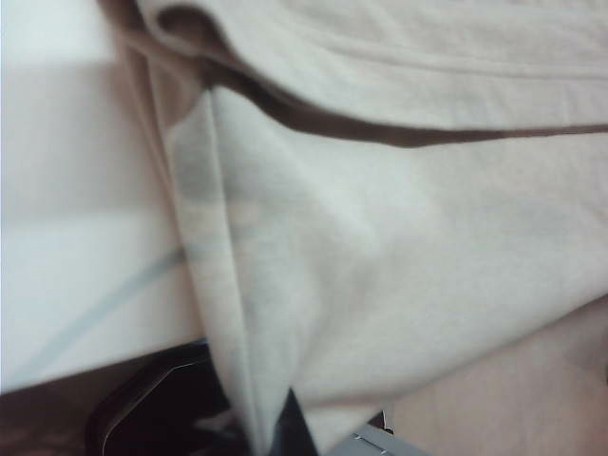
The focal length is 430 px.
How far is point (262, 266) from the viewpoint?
11.8 centimetres

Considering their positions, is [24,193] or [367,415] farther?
[367,415]

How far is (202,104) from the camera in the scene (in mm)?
114

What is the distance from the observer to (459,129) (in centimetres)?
15.8

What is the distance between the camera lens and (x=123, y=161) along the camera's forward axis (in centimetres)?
11.1

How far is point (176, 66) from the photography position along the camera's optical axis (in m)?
0.113

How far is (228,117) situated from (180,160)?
0.057 feet

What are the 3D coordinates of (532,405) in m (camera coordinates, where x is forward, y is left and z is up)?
(0.176, -0.090, -0.072)

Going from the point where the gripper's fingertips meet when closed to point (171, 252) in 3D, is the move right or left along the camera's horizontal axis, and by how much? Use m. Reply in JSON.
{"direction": "left", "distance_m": 0.028}

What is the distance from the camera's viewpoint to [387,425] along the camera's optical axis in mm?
144

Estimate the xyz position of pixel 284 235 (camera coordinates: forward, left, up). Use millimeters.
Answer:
(121, 8, -2)

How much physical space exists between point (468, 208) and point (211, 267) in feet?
0.324

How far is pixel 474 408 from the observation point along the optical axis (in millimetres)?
162

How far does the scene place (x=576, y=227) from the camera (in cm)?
18.8

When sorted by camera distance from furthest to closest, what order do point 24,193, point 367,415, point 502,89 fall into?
1. point 502,89
2. point 367,415
3. point 24,193

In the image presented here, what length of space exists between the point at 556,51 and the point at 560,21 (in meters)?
0.014

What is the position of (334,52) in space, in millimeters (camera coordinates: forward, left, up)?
(134, -7, 55)

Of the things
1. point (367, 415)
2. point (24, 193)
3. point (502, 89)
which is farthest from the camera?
point (502, 89)

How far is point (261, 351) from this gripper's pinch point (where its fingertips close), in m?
0.022

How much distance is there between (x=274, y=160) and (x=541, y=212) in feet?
0.396

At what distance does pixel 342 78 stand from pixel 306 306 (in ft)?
0.232

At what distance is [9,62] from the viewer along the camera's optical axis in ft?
0.331

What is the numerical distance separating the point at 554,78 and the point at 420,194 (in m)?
0.088

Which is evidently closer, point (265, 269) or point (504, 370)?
point (265, 269)

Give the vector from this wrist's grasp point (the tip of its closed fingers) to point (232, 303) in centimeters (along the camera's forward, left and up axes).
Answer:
(2.0, 1.2, 1.8)

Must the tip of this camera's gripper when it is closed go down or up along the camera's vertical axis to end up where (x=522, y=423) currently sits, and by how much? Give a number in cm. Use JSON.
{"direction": "down", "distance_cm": 4.0}

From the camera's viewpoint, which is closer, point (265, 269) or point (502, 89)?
point (265, 269)
